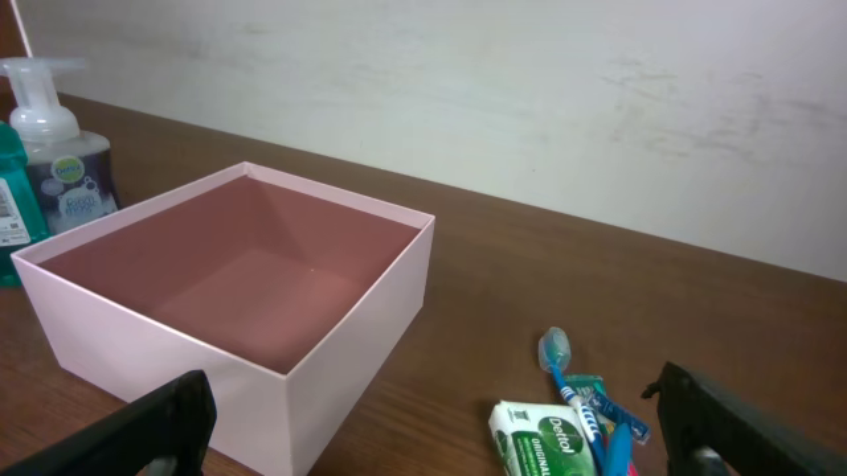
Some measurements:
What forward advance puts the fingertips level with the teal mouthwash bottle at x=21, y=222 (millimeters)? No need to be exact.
around 241 mm

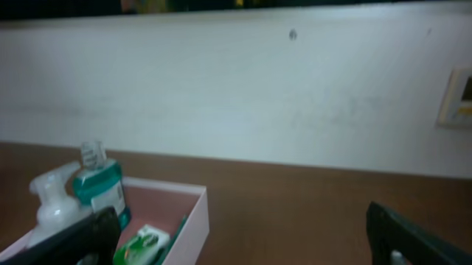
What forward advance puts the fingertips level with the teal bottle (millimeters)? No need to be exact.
around 226 mm

